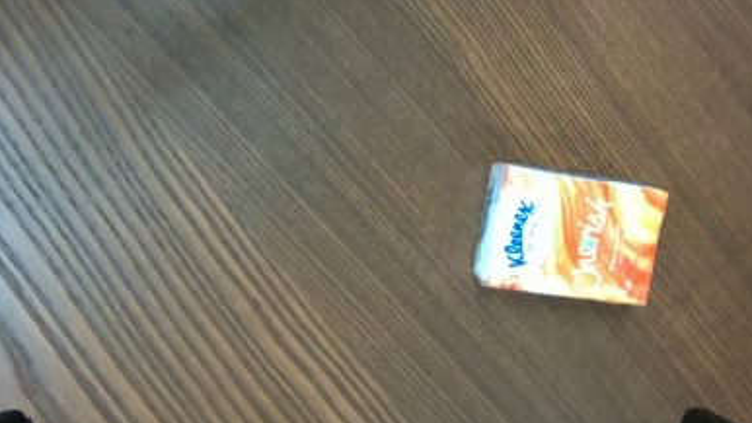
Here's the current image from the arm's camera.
(1) Need to know how long the orange tissue pack at <571, 227> is before moving on. A rough figure will do.
Solution: ~74 mm
(2) How wide does the orange tissue pack at <571, 227> measure? A rough figure will do.
Solution: ~50 mm
